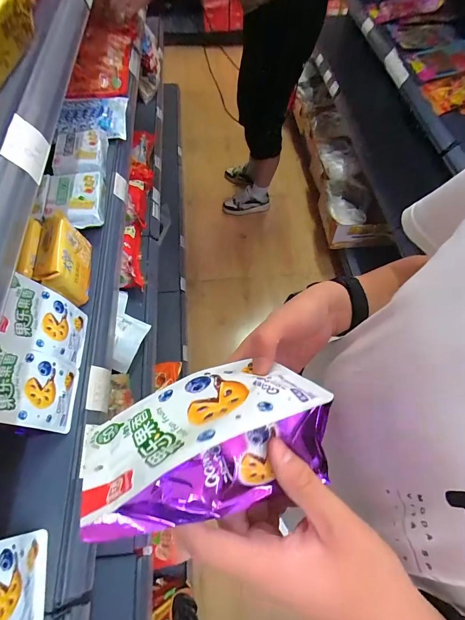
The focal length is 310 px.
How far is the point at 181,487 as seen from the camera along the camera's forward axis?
0.188 m

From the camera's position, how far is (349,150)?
176.7cm

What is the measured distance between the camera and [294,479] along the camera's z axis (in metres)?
0.182

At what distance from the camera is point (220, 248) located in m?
1.826

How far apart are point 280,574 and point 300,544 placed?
0.70 inches

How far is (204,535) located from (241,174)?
2.211 meters

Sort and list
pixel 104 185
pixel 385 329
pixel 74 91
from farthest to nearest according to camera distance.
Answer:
pixel 74 91 → pixel 104 185 → pixel 385 329

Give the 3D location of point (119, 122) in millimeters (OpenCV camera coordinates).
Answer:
(-298, -496, 833)

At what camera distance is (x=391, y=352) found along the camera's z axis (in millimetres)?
233

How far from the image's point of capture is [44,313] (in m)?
0.453

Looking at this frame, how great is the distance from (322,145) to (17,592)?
83.36 inches

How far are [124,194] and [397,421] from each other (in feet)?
2.406

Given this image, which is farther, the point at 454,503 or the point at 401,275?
the point at 401,275

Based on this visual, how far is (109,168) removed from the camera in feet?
2.407

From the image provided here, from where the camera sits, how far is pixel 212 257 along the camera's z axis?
178.7cm

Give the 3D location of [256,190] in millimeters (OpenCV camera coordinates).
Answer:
(146, -719, 1895)

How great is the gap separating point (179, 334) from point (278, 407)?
51.54 inches

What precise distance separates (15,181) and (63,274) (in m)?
0.184

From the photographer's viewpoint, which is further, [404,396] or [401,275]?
[401,275]

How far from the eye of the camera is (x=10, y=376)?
1.272 ft

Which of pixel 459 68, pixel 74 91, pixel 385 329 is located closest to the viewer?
pixel 385 329

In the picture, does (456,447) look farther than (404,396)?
No

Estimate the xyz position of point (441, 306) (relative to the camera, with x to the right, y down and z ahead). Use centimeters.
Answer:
(13.4, -0.2, 20.1)
